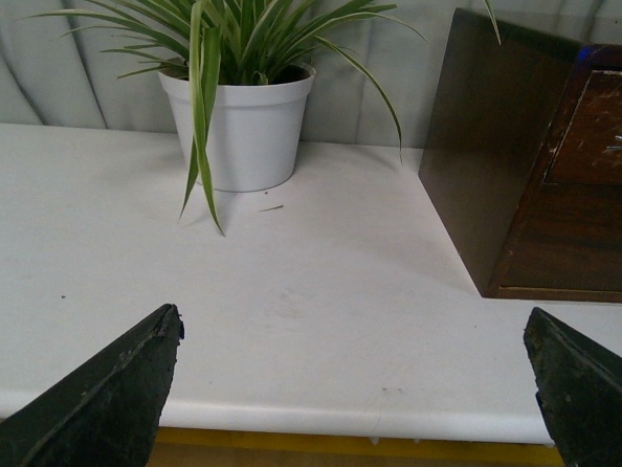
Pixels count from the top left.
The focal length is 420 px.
relative depth pixel (378, 128) wrt pixel (219, 280)	27.4 centimetres
relative depth pixel (62, 312) wrt pixel (272, 397)	5.6 centimetres
relative depth pixel (170, 261) wrt pixel (437, 376)	9.8 centimetres
3D dist pixel (378, 128) to the white table located at (289, 301)	38.5 centimetres
